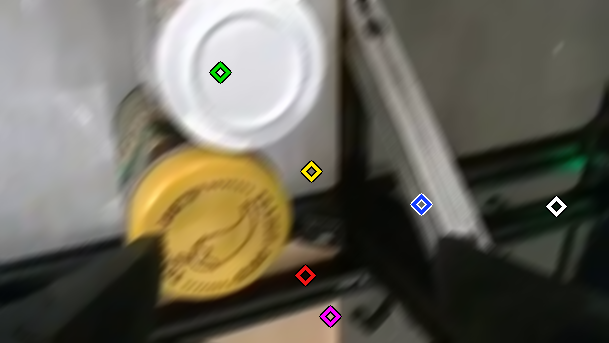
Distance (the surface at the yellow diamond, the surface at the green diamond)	0.155m
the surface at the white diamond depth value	0.352m
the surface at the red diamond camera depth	0.290m
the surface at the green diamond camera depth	0.122m
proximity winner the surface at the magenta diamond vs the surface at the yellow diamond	The surface at the yellow diamond
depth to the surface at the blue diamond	0.214m
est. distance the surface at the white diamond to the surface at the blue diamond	0.195m
